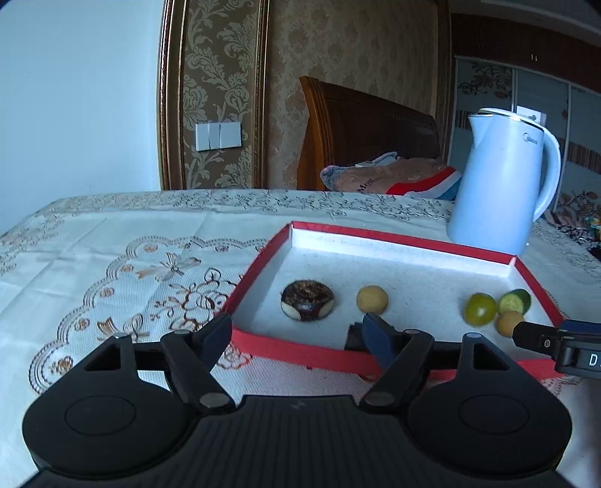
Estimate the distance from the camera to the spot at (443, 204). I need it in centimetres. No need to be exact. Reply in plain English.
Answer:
The distance between the lens and the spot at (443, 204) is 60 cm.
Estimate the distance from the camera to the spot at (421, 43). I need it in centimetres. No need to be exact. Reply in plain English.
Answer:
The distance between the lens and the spot at (421, 43) is 177 cm.
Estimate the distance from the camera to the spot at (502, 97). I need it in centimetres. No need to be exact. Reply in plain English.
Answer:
The distance between the lens and the spot at (502, 97) is 237 cm.
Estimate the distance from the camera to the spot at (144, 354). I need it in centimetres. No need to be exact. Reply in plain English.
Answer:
The distance between the lens and the spot at (144, 354) is 8 cm.
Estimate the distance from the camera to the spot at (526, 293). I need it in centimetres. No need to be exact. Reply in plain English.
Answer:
The distance between the lens and the spot at (526, 293) is 23 cm.
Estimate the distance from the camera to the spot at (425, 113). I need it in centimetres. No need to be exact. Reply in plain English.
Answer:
The distance between the lens and the spot at (425, 113) is 220 cm.
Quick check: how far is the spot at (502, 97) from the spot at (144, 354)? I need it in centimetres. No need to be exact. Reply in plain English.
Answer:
The Euclidean distance from the spot at (502, 97) to the spot at (144, 354) measures 391 cm.
